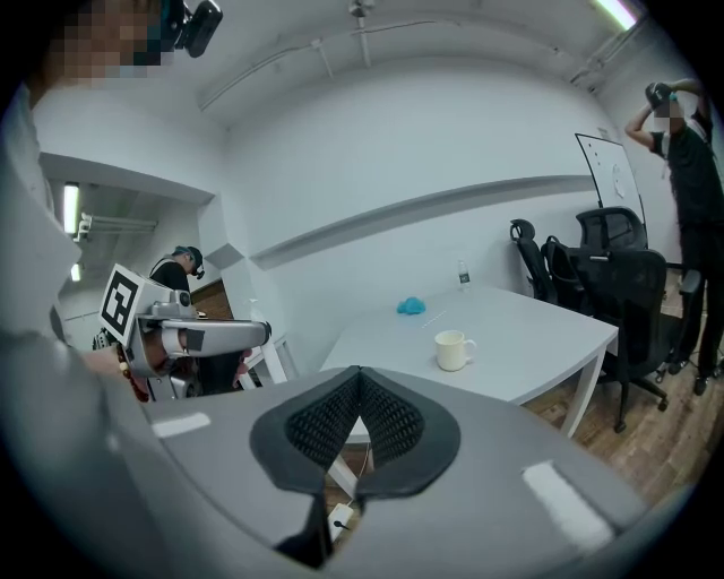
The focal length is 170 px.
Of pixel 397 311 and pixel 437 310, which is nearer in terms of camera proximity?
pixel 437 310

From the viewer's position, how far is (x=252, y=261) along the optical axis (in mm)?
1416

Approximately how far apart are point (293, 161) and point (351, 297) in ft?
4.18

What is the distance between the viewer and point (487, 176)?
1.03 m

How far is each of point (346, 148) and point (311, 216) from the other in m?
0.62

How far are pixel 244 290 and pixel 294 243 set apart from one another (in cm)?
63.5

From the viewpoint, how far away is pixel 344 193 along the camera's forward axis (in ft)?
3.92

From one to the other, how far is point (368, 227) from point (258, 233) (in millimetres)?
957

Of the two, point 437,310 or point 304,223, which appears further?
point 304,223

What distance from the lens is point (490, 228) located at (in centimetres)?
121.4

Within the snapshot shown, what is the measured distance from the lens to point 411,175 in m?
1.12

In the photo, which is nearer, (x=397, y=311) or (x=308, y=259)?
(x=397, y=311)

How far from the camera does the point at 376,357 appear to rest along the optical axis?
0.62 metres

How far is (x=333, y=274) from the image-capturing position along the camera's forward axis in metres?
1.41

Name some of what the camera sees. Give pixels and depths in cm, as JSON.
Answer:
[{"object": "cup", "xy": [455, 351], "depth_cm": 41.3}]

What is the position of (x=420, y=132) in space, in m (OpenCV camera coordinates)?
(0.453, -1.230, 1.055)

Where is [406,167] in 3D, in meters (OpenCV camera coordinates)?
(0.324, -0.891, 1.112)

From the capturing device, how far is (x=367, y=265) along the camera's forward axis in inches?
53.93
